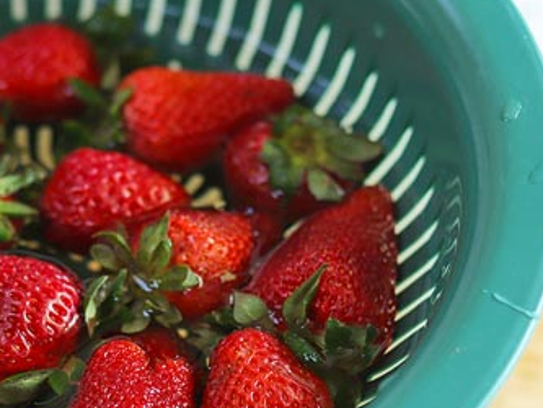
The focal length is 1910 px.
[request] How far is the green strawberry calyx at (300, 337) from me, looking through this camera?
[reply] About 428 millimeters
[request] Quick one: depth of the surface at (25, 381)?
[reply] About 422 millimeters
[request] How far is the surface at (258, 57) from where the picture was taken?
[reply] About 512 millimeters
[request] Measure how far the surface at (258, 57) and the green strawberry calyx at (300, 337) are from each other.
[reply] About 112 millimeters
[request] Tell me the distance from the camera to the surface at (108, 212).
[reply] About 456 millimeters
